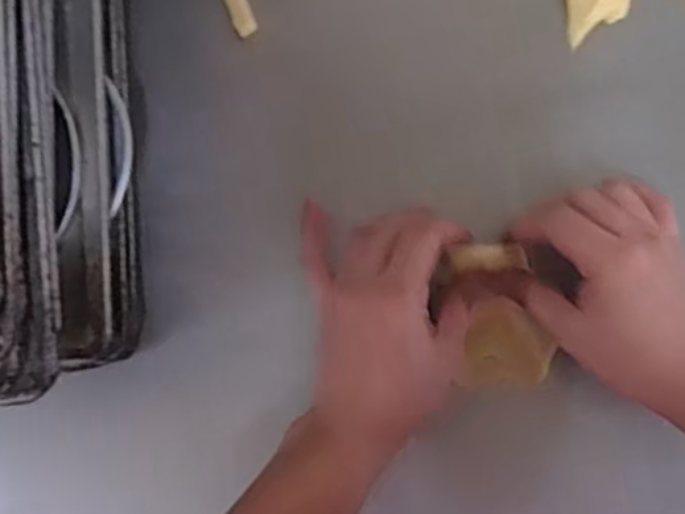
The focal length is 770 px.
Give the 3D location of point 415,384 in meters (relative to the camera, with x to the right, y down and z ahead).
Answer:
(0.040, 0.070, 0.421)

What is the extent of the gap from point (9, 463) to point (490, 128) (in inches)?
15.18

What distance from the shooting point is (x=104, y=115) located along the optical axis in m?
0.460

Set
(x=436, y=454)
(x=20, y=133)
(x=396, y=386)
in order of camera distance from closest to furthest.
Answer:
(x=20, y=133) < (x=396, y=386) < (x=436, y=454)

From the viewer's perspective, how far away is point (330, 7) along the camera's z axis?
54.5 centimetres

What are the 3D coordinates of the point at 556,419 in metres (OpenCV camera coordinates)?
(0.138, 0.106, 0.492)

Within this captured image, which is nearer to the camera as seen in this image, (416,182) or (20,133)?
(20,133)

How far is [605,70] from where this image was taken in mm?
527

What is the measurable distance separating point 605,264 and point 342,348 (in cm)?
15.2

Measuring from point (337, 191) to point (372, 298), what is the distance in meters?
0.126

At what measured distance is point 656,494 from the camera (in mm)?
474

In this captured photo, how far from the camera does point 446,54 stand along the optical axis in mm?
541

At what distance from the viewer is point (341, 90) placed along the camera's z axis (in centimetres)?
54.0

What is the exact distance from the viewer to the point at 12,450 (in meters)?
0.501

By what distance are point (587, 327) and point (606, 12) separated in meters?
0.224

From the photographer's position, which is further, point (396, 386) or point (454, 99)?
point (454, 99)

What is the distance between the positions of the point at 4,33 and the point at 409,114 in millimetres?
267

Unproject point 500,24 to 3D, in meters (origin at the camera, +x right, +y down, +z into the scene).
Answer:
(0.112, -0.165, 0.540)

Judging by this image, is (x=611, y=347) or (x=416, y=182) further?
(x=416, y=182)

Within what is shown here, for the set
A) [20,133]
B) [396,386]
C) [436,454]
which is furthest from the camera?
[436,454]

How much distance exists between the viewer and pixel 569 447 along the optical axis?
0.489m

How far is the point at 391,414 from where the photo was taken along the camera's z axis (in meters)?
0.416

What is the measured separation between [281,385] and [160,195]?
151 mm
